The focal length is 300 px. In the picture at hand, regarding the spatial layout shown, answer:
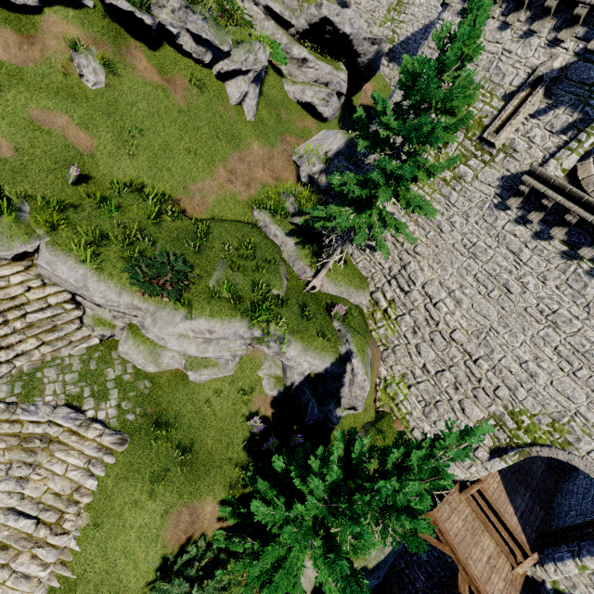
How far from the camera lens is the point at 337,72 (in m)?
19.7

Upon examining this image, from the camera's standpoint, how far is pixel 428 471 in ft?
19.0

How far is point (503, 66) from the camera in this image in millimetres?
10758

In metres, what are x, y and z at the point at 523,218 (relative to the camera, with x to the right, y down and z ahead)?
(8.00, -2.77, 10.48)

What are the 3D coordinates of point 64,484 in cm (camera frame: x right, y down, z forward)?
(-620, 501, 792)

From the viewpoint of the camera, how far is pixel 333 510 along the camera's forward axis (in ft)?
25.0

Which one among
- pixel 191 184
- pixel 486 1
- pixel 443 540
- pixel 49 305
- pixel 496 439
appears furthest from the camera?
pixel 191 184

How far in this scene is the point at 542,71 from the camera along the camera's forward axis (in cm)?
985

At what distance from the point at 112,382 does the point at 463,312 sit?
1313 centimetres

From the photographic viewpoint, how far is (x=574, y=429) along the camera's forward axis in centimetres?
967

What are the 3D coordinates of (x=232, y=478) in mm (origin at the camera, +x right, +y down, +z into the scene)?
(-2065, 5809, 9508)

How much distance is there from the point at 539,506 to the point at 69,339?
19432 mm

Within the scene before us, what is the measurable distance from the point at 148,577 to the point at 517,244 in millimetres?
15333

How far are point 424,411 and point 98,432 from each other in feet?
39.2

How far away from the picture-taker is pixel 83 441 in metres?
8.30

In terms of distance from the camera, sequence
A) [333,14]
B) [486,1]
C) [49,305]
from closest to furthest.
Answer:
[486,1], [49,305], [333,14]

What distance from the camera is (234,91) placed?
50.0 feet

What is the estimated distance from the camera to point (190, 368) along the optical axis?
402 inches

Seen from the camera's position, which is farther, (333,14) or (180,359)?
(333,14)

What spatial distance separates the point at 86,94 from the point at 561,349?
1910cm

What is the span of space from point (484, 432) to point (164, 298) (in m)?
8.93

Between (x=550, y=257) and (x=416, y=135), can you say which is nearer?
(x=416, y=135)
